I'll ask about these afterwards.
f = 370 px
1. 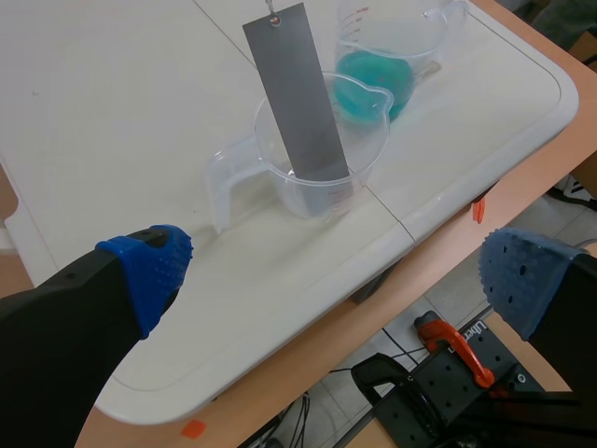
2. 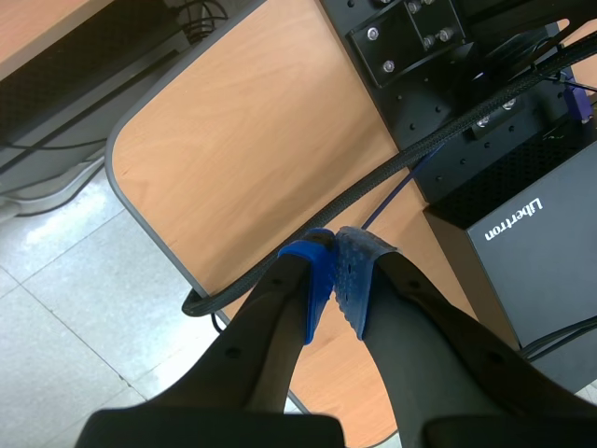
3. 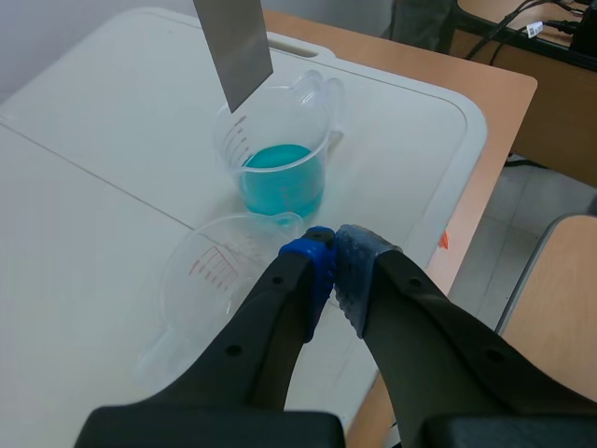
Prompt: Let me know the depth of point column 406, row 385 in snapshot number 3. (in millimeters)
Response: 87

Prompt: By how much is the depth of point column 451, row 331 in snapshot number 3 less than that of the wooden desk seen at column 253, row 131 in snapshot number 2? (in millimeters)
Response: 264

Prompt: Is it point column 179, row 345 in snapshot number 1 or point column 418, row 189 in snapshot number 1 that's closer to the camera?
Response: point column 179, row 345 in snapshot number 1

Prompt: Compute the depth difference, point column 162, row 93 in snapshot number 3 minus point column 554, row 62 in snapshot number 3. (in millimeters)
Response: -309

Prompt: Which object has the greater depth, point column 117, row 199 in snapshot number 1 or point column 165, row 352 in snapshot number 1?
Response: point column 117, row 199 in snapshot number 1

